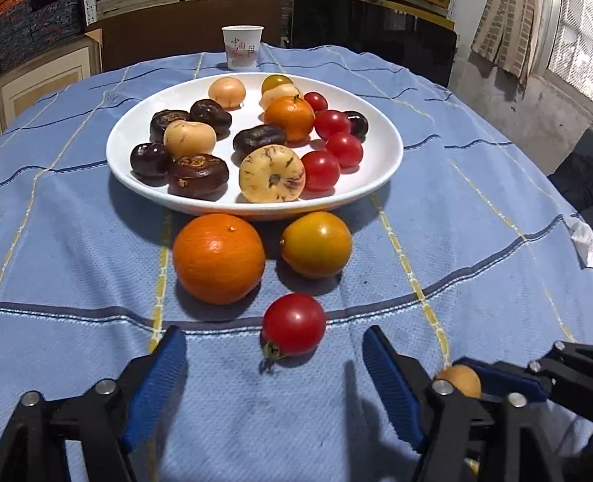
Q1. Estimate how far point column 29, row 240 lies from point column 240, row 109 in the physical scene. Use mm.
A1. About 252 mm apart.

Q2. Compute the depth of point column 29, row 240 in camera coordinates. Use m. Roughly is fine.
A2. 0.15 m, roughly.

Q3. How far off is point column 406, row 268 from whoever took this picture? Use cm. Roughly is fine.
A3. Looks like 18 cm.

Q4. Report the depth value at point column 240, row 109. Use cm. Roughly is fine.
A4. 29 cm, roughly.

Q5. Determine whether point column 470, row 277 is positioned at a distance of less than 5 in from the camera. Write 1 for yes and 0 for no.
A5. 0

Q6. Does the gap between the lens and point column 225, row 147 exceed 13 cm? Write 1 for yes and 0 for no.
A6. 1

